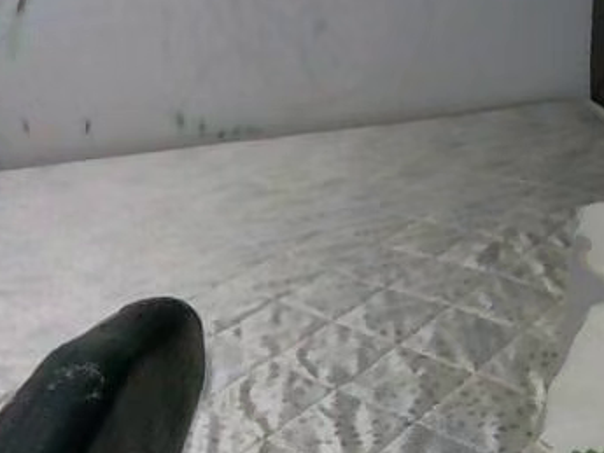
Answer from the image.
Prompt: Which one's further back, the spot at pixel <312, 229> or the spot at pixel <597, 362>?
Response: The spot at pixel <312, 229>.

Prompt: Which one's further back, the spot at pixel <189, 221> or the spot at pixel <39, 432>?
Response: The spot at pixel <189, 221>.

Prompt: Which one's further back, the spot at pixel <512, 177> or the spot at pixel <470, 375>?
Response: The spot at pixel <512, 177>.

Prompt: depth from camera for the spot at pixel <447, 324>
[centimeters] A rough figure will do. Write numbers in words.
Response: Seventy-seven centimetres.

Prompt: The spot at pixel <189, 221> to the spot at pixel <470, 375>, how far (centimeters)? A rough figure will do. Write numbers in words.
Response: Fifty-eight centimetres.

